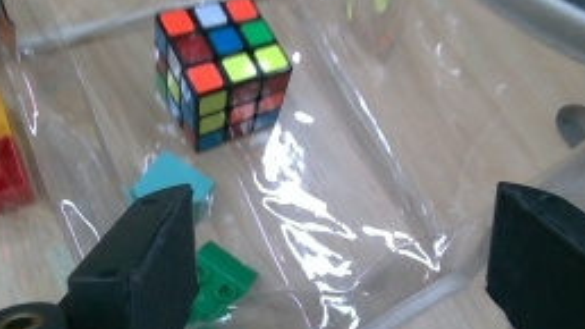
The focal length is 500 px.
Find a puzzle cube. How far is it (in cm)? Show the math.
Pixel: (223, 64)
Opposite edges: (199, 6), (245, 132)
Size in pixels = √((245 - 199)² + (132 - 6)²) = 134 px
True size ≈ 7.3 cm
Distance from the camera = focal length × true size / size in pixels = 500 × 7.3 / 134 = 27.2 cm
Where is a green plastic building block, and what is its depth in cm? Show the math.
Pixel: (225, 277)
Opposite edges: (222, 317), (228, 254)
Size in pixels = √((228 - 222)² + (317 - 254)²) = 63 px
True size ≈ 3.2 cm
Distance from the camera = focal length × true size / size in pixels = 500 × 3.2 / 63 = 25.4 cm
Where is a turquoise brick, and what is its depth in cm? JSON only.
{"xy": [168, 173], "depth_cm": 24.8}
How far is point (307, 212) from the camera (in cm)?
29.2
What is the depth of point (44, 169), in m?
0.27
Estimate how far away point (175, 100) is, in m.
0.28
